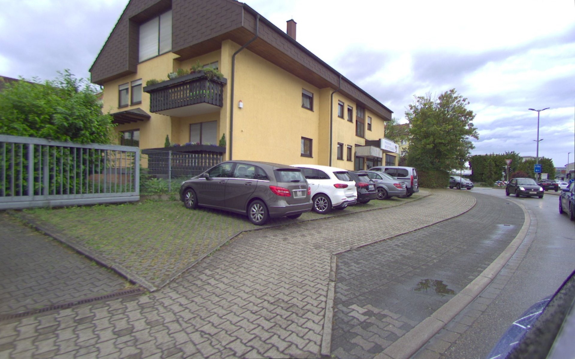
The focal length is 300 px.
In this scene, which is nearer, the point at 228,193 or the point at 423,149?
the point at 228,193

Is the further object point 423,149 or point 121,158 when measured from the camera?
point 423,149

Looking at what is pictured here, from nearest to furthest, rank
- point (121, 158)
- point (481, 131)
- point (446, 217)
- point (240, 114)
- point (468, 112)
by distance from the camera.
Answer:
point (121, 158)
point (446, 217)
point (240, 114)
point (481, 131)
point (468, 112)

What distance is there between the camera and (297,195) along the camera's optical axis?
7.58m

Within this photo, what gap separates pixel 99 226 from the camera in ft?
20.0

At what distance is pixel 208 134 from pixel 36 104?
7.13 metres

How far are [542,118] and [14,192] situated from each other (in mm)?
44088

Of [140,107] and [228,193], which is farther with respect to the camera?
[140,107]

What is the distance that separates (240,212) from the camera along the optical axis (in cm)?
780

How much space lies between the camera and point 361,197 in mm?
11924

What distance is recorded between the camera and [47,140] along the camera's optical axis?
7364 millimetres

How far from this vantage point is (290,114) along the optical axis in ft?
54.5

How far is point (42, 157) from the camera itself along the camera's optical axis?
7552mm

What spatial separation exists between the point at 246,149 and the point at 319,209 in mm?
5294

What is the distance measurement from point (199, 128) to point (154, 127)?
2997mm

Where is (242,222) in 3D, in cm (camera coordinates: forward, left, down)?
(752, 105, 113)

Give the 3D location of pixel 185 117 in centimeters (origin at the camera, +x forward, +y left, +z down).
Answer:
(1502, 496, -286)

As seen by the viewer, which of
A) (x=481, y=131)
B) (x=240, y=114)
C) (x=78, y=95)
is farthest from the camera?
(x=481, y=131)

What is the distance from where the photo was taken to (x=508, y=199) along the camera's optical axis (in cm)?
1942

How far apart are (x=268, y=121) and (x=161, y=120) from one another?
5.50m

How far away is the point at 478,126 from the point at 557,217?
21.6 metres

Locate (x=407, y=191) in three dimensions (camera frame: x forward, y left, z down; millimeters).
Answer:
(17431, -7262, 868)

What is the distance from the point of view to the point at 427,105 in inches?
1320
